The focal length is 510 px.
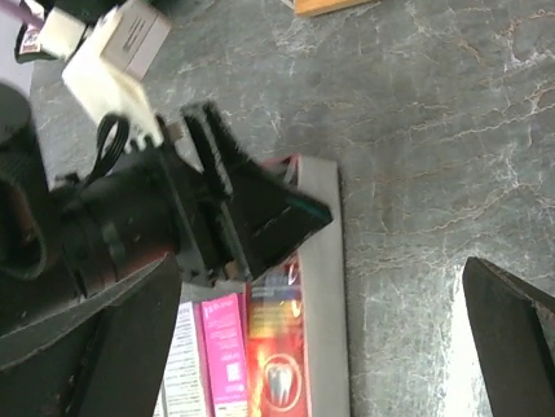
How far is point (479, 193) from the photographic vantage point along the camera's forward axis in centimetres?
29.3

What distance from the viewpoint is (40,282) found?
0.233 meters

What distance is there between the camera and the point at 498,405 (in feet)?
0.385

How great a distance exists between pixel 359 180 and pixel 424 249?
69 mm

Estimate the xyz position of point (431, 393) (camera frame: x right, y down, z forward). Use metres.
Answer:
(0.094, 0.112, 0.300)

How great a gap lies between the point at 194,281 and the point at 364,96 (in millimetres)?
172

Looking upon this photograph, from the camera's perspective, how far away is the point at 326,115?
0.373 metres

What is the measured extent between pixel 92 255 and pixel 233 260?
0.231ft

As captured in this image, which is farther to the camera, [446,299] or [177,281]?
[446,299]

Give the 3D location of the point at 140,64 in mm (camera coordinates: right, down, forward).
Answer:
(-69, -73, 261)

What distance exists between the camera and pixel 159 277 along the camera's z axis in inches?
5.38

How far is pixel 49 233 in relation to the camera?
221mm

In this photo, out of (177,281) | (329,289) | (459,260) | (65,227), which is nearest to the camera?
(177,281)

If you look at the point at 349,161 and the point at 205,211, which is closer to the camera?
the point at 205,211

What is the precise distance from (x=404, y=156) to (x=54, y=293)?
218mm

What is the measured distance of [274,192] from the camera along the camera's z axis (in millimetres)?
299

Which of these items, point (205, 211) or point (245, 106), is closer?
point (205, 211)

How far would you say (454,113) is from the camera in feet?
1.013

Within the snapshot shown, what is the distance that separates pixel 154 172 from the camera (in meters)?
0.268

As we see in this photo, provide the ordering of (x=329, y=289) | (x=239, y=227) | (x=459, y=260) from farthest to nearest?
(x=329, y=289) → (x=459, y=260) → (x=239, y=227)

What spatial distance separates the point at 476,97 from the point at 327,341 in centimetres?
18.1

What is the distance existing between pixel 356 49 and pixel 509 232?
171mm

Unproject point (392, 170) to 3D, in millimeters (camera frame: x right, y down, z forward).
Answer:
(77, -26, 333)
